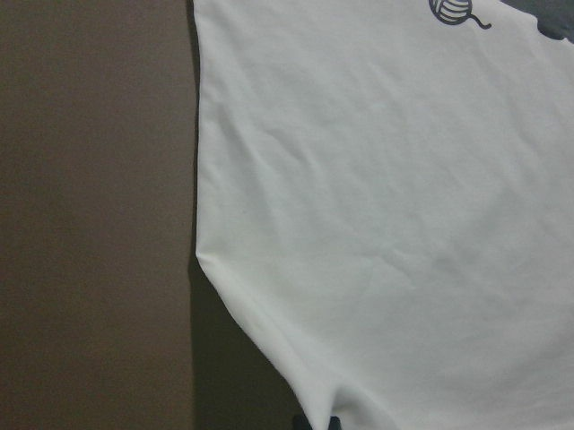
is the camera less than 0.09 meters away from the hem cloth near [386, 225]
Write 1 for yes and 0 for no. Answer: 0
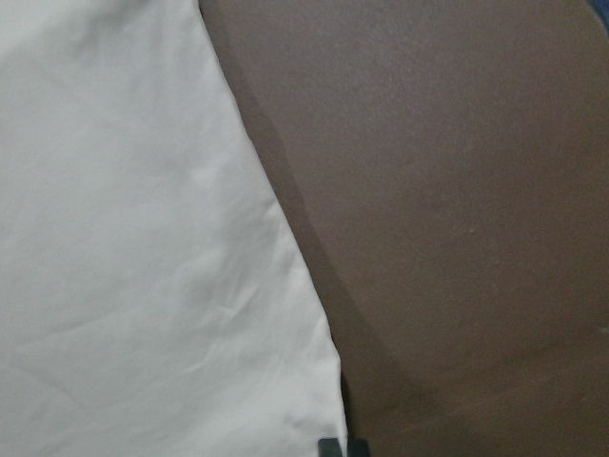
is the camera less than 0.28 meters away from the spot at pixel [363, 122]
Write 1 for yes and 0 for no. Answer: 1
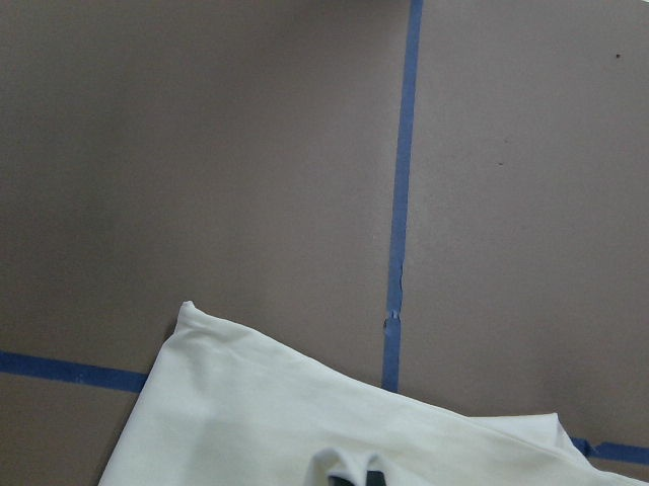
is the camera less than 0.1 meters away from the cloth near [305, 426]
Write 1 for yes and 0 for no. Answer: 0
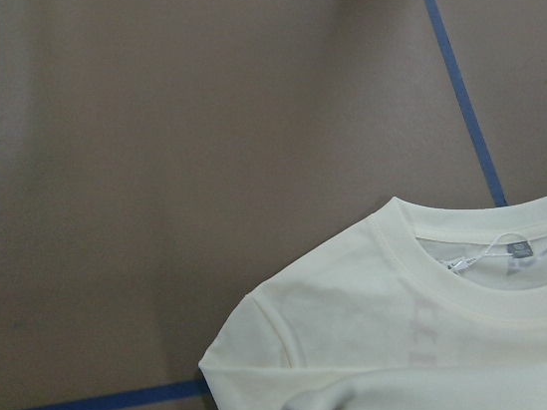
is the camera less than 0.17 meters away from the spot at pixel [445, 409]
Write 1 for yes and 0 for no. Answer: 0
